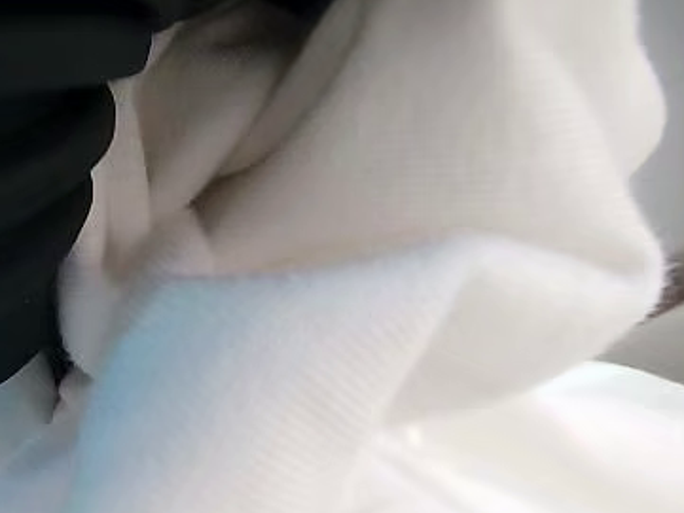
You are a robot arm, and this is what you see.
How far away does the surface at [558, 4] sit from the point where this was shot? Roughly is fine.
roughly 8 cm
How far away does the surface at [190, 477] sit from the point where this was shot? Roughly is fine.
roughly 7 cm
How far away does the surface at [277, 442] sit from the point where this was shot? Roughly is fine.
roughly 8 cm
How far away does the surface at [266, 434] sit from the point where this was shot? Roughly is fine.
roughly 8 cm
